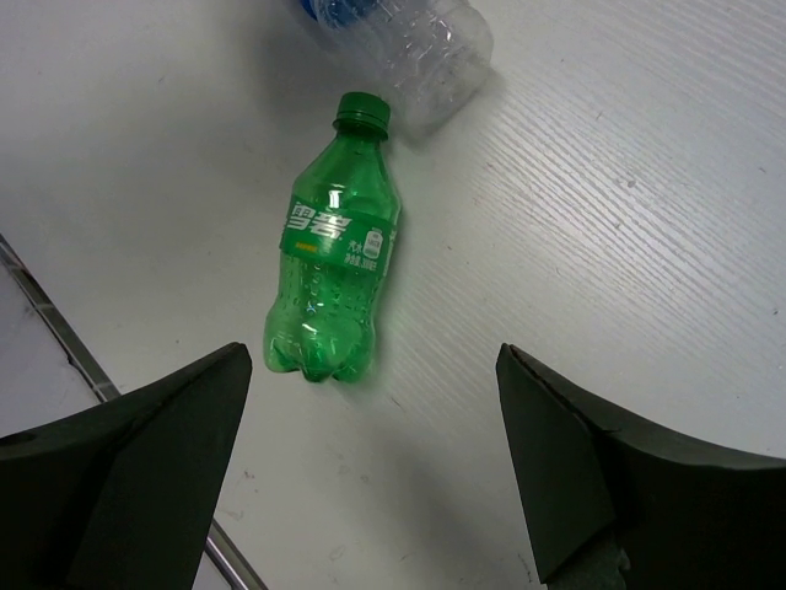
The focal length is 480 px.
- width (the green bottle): 58 mm
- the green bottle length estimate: 160 mm
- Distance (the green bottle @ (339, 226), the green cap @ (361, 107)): 72 mm
